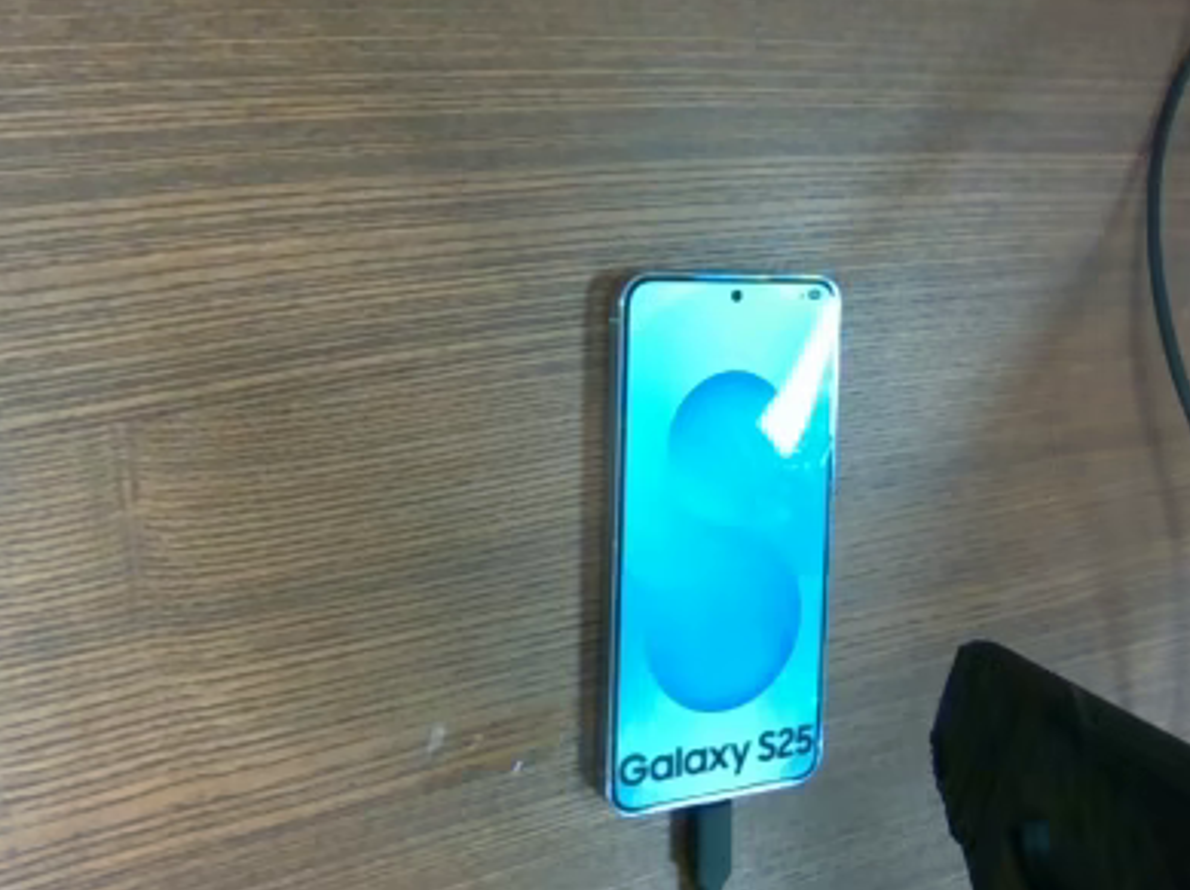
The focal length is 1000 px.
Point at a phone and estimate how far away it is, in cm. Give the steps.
Location: (729, 341)
Opposite edges: (718, 795), (729, 275)
Size in pixels = sqrt((729 - 718)**2 + (795 - 275)**2) = 520 px
True size ~ 14.3 cm
Distance = focal length * true size / size in pixels = 1000 * 14.3 / 520 = 27.5 cm
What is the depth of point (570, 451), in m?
0.262
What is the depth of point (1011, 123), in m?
0.312
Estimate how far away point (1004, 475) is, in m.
0.319
